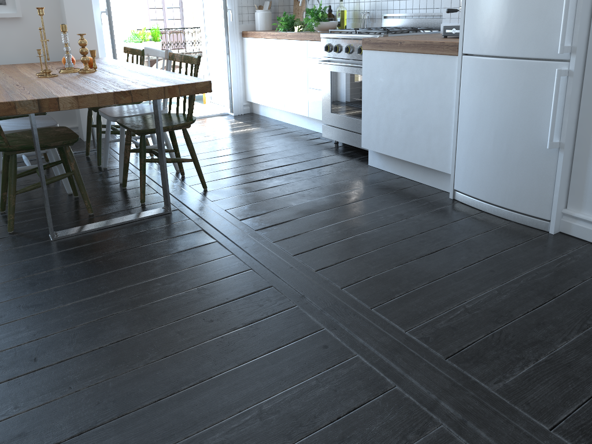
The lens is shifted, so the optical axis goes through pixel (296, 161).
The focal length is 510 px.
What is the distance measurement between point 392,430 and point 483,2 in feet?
6.60

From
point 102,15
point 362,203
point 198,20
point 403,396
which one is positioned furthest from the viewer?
point 102,15

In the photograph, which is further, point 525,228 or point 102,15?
point 102,15

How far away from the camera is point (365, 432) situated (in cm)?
132

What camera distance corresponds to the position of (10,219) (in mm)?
2612

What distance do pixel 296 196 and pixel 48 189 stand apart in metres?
1.61

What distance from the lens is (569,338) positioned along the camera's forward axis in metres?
1.67

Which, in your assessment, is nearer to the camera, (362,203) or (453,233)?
(453,233)

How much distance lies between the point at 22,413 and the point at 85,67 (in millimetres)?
2360

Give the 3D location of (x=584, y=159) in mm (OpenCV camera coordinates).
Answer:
(1311, -7, 2317)

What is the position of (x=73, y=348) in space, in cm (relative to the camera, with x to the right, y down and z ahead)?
(-74, 62, 169)

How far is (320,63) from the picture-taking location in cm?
431

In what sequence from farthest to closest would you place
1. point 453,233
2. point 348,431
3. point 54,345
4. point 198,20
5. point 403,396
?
1. point 198,20
2. point 453,233
3. point 54,345
4. point 403,396
5. point 348,431

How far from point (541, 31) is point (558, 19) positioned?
85 millimetres

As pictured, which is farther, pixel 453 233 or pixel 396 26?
pixel 396 26

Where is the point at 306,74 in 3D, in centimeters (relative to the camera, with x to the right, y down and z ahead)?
(9, -77, 450)

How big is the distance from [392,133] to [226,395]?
213cm

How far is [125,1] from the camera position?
12.4 meters

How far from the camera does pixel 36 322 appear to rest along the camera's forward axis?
1838 mm

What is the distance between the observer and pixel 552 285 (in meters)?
1.98

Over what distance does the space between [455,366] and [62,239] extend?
1931mm

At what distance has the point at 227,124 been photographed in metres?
5.09

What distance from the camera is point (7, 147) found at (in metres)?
2.55
